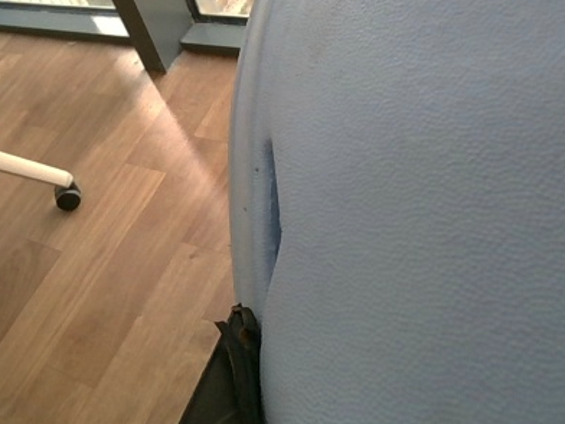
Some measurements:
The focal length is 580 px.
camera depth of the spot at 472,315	0.066 meters
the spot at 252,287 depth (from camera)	0.087 meters
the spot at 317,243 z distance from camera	0.076 meters
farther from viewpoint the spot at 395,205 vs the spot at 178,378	the spot at 178,378
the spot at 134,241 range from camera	0.995 meters
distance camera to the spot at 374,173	0.073 meters
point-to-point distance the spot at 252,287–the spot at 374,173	0.026 meters
